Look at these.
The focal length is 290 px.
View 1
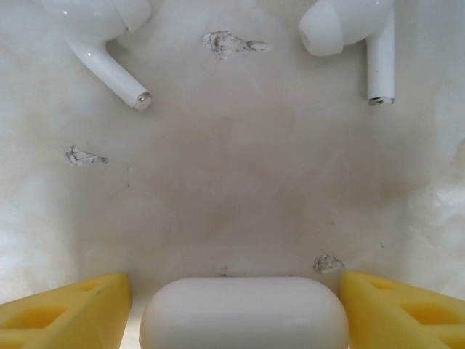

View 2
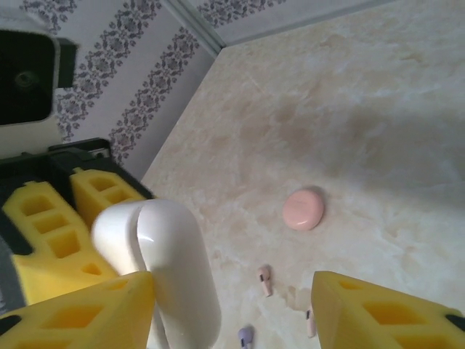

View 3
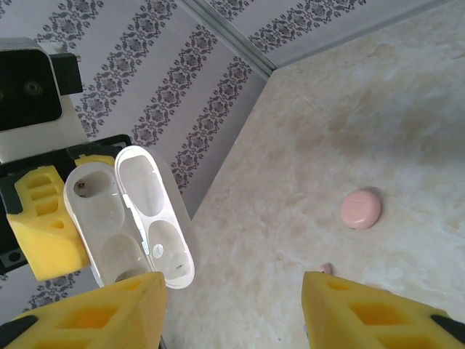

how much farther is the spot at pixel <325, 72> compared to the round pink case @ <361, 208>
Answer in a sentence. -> The front-to-back separation from the round pink case @ <361, 208> back to the spot at pixel <325, 72> is 25.2 cm.
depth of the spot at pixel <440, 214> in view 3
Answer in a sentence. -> The distance from the camera to the spot at pixel <440, 214> in view 3 is 28.1 cm.
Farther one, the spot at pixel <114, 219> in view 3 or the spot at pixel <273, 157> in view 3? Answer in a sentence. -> When the spot at pixel <114, 219> in view 3 and the spot at pixel <273, 157> in view 3 are compared by camera distance, the farther is the spot at pixel <273, 157> in view 3.
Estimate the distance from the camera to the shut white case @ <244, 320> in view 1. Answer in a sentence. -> The z-distance from the camera to the shut white case @ <244, 320> in view 1 is 7.1 cm.
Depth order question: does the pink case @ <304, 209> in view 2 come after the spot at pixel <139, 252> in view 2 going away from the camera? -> yes
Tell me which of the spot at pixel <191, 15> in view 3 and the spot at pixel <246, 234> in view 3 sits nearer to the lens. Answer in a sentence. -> Between the spot at pixel <191, 15> in view 3 and the spot at pixel <246, 234> in view 3, the one closer to the camera is the spot at pixel <246, 234> in view 3.
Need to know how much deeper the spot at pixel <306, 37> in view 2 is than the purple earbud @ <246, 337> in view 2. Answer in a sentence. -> Compared with the purple earbud @ <246, 337> in view 2, the spot at pixel <306, 37> in view 2 is farther from the lens by 21.5 cm.
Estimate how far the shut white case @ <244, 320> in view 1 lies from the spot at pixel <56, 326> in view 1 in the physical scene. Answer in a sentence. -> The spot at pixel <56, 326> in view 1 and the shut white case @ <244, 320> in view 1 sit about 4.2 cm from each other.
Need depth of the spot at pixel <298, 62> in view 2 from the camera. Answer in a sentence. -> The camera sees the spot at pixel <298, 62> in view 2 at a depth of 49.4 cm.
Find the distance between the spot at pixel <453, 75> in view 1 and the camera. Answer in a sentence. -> Measured from the camera, the spot at pixel <453, 75> in view 1 is 7.7 cm away.
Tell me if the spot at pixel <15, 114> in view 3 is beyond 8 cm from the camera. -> yes
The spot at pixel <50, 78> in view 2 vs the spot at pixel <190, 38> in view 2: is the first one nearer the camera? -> yes
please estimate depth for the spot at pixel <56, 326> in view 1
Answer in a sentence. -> The depth of the spot at pixel <56, 326> in view 1 is 6.0 cm.
